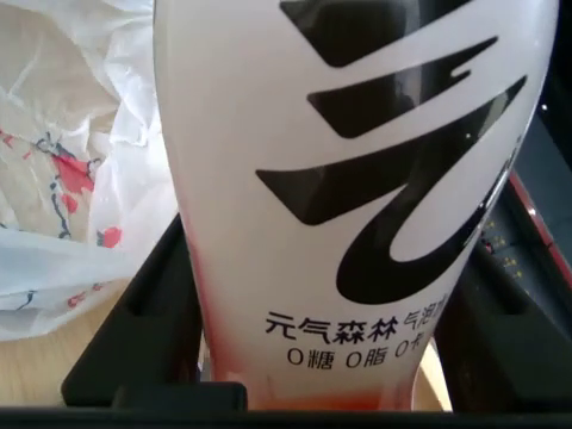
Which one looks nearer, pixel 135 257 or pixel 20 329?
pixel 20 329

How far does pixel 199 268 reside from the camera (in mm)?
75

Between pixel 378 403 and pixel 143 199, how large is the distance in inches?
10.75

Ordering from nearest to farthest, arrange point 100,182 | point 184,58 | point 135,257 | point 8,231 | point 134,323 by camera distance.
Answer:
1. point 184,58
2. point 134,323
3. point 8,231
4. point 135,257
5. point 100,182

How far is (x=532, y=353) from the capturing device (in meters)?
0.072

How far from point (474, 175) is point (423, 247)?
0.014 m

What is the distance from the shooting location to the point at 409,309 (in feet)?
0.235

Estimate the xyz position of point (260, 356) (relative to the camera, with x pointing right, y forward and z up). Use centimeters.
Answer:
(-0.5, 7.7, -2.8)

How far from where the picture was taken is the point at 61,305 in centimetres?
20.9

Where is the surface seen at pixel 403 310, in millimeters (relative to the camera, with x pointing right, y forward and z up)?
(21, 71, -17)

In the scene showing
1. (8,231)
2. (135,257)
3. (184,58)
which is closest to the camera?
(184,58)

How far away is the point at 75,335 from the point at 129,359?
0.201 metres

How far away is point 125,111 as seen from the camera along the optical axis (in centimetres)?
34.9

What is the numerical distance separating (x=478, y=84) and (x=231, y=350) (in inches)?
2.59

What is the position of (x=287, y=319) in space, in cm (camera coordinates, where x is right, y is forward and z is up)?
(0.0, 7.1, -1.9)

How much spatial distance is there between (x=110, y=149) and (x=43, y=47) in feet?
0.327

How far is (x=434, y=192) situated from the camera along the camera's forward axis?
6.0cm

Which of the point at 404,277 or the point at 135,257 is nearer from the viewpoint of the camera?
the point at 404,277

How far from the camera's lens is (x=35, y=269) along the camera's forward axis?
0.193 meters

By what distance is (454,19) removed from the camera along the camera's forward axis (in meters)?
0.049

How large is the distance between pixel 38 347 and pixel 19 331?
27 mm

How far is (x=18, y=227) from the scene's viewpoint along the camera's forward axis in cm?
24.1

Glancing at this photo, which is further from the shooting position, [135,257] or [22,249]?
[135,257]
